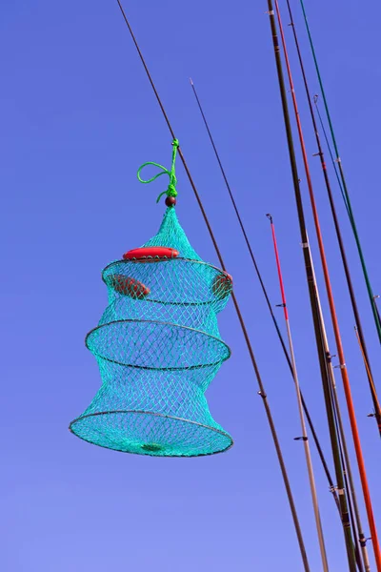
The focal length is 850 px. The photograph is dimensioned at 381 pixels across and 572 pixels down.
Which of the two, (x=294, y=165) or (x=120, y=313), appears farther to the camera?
(x=120, y=313)

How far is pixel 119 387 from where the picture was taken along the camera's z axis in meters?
5.27

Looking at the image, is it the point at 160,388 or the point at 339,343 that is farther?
the point at 160,388

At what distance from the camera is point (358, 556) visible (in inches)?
164

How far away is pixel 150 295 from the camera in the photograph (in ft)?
18.2

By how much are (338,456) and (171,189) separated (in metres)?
2.27

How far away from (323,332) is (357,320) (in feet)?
3.13

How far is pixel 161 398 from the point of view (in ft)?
16.7

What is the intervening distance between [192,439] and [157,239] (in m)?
1.25

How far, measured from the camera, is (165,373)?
17.5 ft

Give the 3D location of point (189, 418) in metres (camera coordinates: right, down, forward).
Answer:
(-0.01, 0.77, 4.93)

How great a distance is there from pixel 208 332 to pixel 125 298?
567mm

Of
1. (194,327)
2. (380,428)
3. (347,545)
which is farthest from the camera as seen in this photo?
(194,327)

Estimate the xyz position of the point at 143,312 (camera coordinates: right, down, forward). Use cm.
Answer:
(-30, 17, 537)

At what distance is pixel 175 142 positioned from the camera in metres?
4.94

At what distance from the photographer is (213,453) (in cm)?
488

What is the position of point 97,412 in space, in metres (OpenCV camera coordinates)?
(-0.51, 0.69, 4.62)

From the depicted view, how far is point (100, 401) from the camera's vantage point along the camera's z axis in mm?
5035

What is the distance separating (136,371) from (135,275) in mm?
605

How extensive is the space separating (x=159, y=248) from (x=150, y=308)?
2.07 feet

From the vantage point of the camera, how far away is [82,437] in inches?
191

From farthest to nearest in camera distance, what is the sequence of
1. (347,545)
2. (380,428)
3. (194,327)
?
(194,327)
(380,428)
(347,545)

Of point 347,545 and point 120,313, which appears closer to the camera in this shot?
point 347,545
